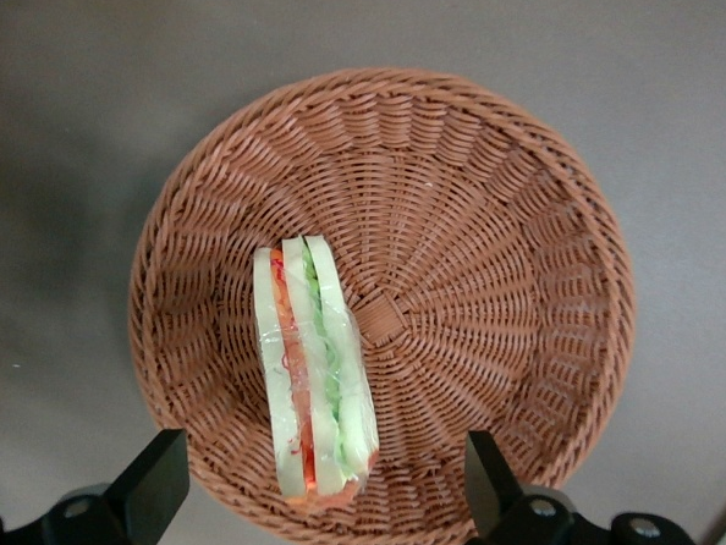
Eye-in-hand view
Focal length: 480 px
### Compute the depth of the surface at x=320, y=308 in camera coordinates. Round it. Tell me briefly.
About 27 cm from the camera.

### Is the surface at x=418, y=49 in excess of 21 cm from the lens? Yes or no?
Yes

### Tell me the distance between the camera and the surface at x=313, y=171. Round it. Tell me briefly.
That's 31 cm.

### what's the gap in depth from the surface at x=300, y=313 to the surface at x=500, y=221
Round it. Tell me briefly.
That's about 4 cm.

### Can you tell how far the surface at x=687, y=78 is from the camera? Round it. Tell me briefly.
The surface at x=687, y=78 sits about 31 cm away.

### Estimate how far from the lens the surface at x=610, y=59 is. Round it. Tell me briefly.
The camera is 30 cm from the surface at x=610, y=59.

### how far apart the surface at x=313, y=171 and the surface at x=500, y=221
Round it. Tell me briefly.
Close to 12 cm.

